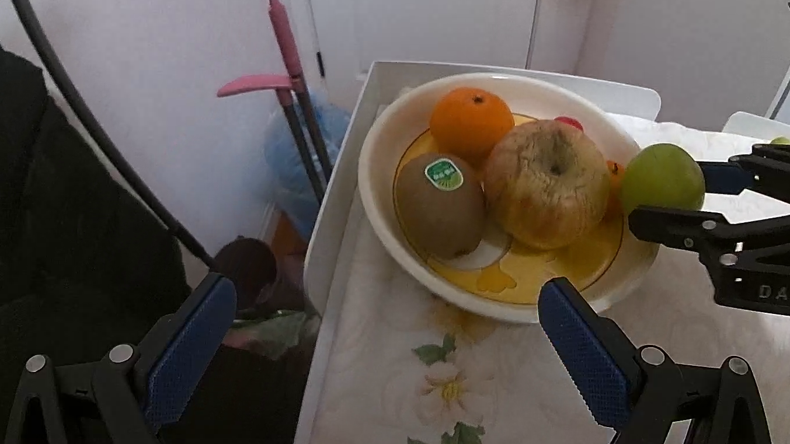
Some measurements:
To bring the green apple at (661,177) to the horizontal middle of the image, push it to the left.
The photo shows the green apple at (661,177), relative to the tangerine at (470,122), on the right.
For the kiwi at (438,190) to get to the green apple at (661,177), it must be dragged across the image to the right.
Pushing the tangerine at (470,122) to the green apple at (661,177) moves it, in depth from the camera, closer
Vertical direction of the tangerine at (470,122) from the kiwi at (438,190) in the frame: up
